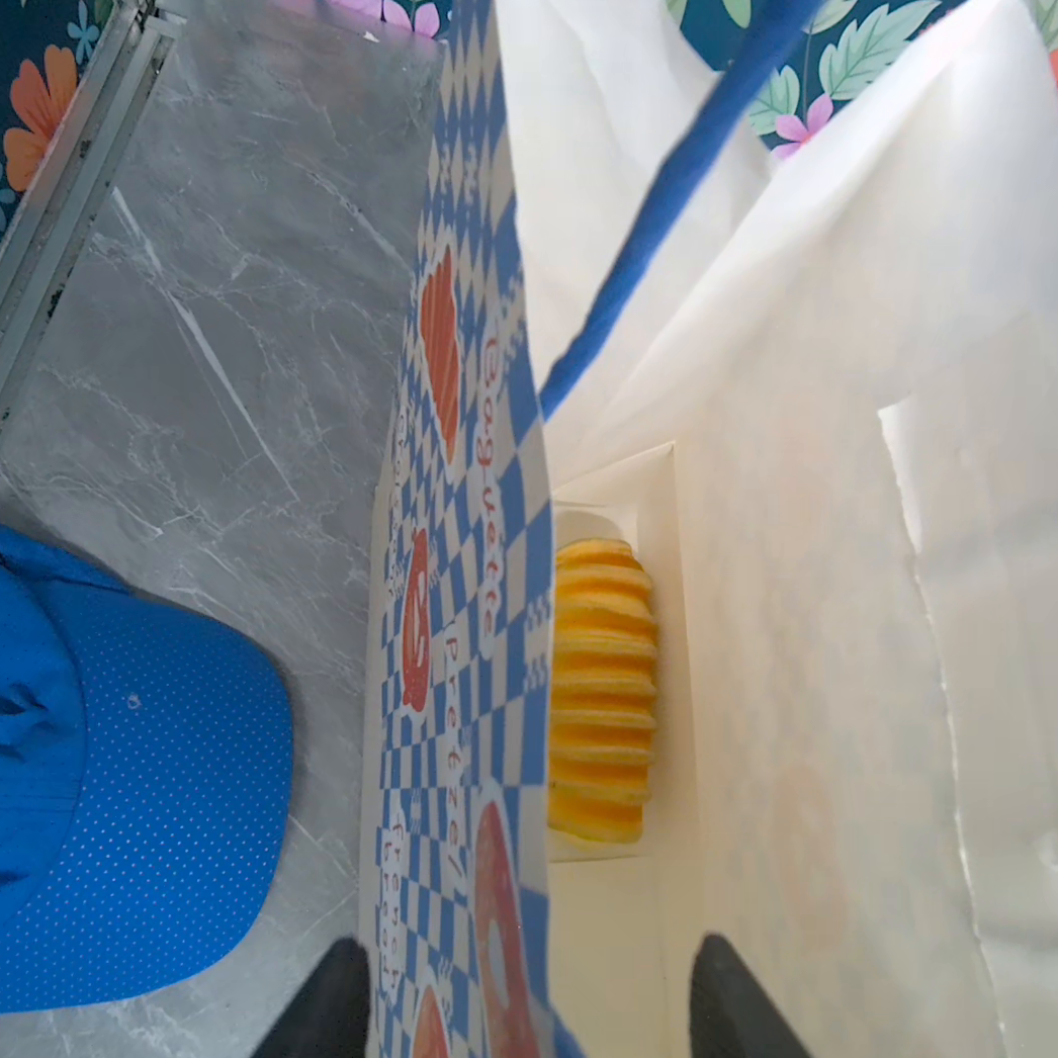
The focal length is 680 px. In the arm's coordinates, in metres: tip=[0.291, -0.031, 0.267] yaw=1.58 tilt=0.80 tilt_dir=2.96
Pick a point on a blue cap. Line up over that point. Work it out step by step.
Blue cap: pixel (64, 875)
Going straight down, the gripper lands at: (428, 874)
Offset right in the picture ≈ -0.148 m
Offset up in the picture ≈ 0.004 m
Picture right, in the arm's axes = (cos(yaw), sin(yaw)) = (cos(1.58), sin(1.58)) = (-0.009, 1.000)
Picture up, in the arm's axes = (-sin(yaw), cos(yaw)) = (-1.000, -0.009)
Move = offset right × picture right + offset up × picture up = -0.148 × (-0.009, 1.000) + 0.004 × (-1.000, -0.009) = (-0.003, -0.148) m
Target = tip + move = (0.291, -0.031) + (-0.003, -0.148) = (0.288, -0.179) m
Length of the move = √((-0.003)² + (-0.148)²) = 0.148 m
Lined up already (within 0.02 m)? 0.148 ≥ 0.02, so no
